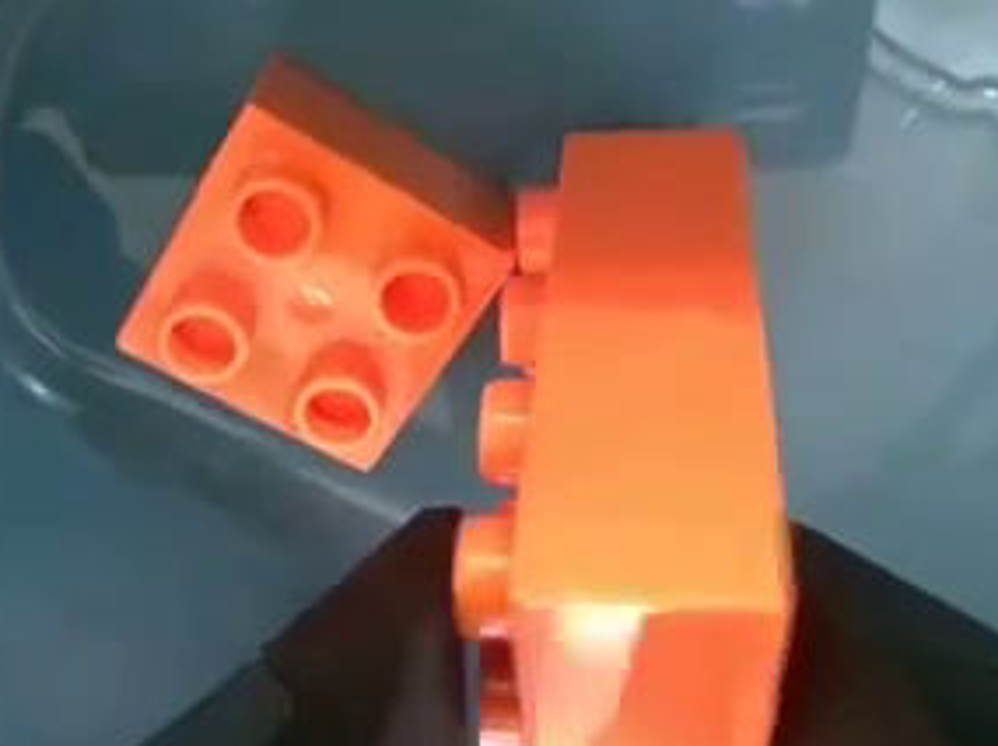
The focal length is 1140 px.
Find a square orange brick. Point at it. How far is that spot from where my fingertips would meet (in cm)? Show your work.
Where the fingertips would meet: pixel (610, 567), depth ≈ 10.9 cm
Square orange brick: pixel (320, 271), depth ≈ 11.8 cm
Ahead = object depth - fingertip depth = 11.8 - 10.9 = 0.9 cm
Right of the fingertips ≈ -2.9 cm
Down from the fingertips ≈ -2.9 cm
Distance = √(ahead² + right² + down²) = √(0.9² + (-2.9)² + (-2.9)²) = 4.2 cm
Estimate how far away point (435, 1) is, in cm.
13.1
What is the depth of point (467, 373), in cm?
15.0
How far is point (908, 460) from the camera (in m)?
0.164
